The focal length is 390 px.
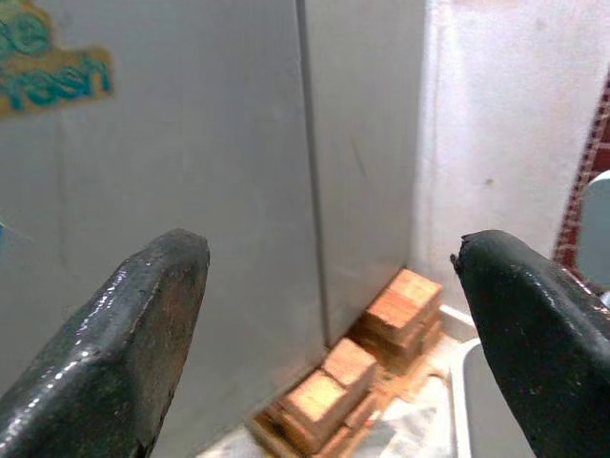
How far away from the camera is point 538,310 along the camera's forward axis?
6.9cm

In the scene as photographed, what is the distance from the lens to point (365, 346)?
3.195ft

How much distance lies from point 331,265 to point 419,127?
15.56 inches

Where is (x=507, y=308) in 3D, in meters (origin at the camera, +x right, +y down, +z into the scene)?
(0.041, 0.017, 0.078)

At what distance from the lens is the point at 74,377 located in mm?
55

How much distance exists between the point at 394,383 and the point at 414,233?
1.252ft

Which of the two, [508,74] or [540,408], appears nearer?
[540,408]

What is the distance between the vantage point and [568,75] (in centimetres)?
66.1

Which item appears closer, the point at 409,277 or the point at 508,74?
the point at 508,74

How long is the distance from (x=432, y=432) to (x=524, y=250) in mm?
938

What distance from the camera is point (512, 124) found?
0.755 metres

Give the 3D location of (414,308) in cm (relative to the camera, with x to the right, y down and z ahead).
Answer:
(26.5, 20.2, 93.0)

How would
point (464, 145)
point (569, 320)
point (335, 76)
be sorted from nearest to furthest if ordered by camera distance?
point (569, 320) → point (335, 76) → point (464, 145)

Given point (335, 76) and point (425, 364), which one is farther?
point (425, 364)

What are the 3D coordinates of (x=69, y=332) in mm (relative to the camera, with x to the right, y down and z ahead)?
(-37, 17, 60)

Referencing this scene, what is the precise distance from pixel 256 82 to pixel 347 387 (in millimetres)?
602

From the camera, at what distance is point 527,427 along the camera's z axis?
73 millimetres

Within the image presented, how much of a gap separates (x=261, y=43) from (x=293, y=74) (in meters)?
0.065

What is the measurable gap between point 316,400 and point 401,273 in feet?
1.392

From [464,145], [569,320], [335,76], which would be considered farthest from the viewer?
[464,145]

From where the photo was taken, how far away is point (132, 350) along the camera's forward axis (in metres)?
0.061

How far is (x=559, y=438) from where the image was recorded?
0.212 ft

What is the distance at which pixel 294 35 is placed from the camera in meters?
0.514
